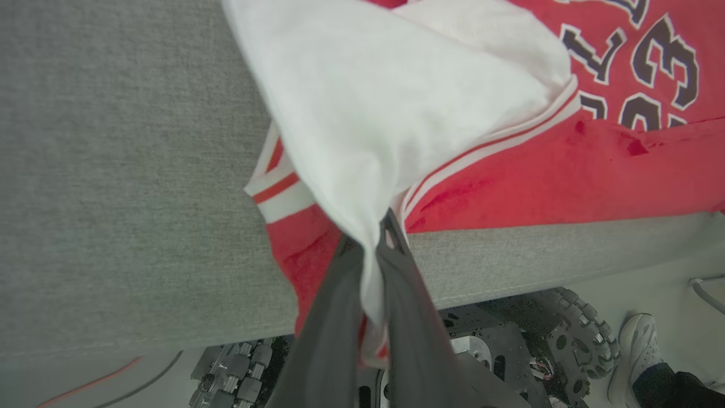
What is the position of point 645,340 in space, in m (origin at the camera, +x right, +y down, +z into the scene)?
(0.801, 0.415, 0.735)

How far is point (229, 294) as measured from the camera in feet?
0.393

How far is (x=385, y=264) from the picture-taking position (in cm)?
7.7

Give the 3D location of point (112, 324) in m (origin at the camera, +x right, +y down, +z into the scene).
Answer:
(-0.102, 0.053, 0.107)

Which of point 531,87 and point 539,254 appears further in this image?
point 539,254

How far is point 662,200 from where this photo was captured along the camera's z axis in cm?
18.9

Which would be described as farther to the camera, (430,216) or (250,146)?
(430,216)

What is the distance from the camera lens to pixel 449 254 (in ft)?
0.488

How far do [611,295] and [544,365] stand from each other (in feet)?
1.519

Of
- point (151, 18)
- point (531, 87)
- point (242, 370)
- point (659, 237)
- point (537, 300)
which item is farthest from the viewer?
point (537, 300)

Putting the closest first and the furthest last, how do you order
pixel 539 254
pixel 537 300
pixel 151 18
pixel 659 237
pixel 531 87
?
pixel 151 18 < pixel 531 87 < pixel 539 254 < pixel 659 237 < pixel 537 300

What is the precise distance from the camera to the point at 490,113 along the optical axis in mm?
110

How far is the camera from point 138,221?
103 mm

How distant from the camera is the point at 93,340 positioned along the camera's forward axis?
0.348ft

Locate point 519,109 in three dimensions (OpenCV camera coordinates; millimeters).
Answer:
(66, -36, 115)

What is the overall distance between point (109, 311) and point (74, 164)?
0.059 meters

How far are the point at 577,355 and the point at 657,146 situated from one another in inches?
17.81

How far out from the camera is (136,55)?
0.093 meters

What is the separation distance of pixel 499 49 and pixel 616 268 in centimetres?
22.1

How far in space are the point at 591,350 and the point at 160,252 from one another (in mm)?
626

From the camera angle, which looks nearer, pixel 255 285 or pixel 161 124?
pixel 161 124

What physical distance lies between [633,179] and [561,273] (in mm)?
78

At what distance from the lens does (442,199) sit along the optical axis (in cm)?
13.5
